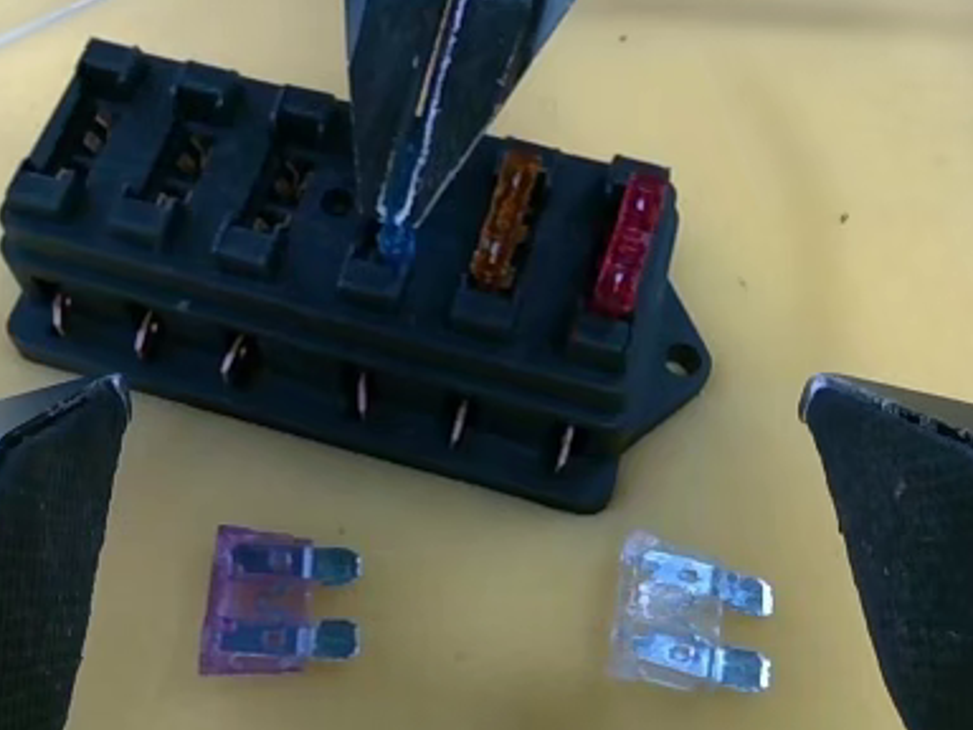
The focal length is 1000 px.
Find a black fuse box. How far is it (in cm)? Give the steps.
Location: (193, 257)
Endpoints: (18, 172), (708, 365)
Size in the image = √((708 - 18)² + (365 - 172)²) = 716 px
Real size ≈ 10.6 cm
Depth = focal length · real size / size in the image = 1000 · 10.6 / 716 = 14.8 cm
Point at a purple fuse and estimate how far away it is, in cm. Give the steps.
Location: (259, 629)
Endpoints: (277, 672), (282, 536)
Size in the image = √((282 - 277)² + (672 - 536)²) = 136 px
Real size ≈ 1.8 cm
Depth = focal length · real size / size in the image = 1000 · 1.8 / 136 = 13.2 cm
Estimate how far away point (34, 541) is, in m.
0.078
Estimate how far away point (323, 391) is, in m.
0.147
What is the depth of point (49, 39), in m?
0.196
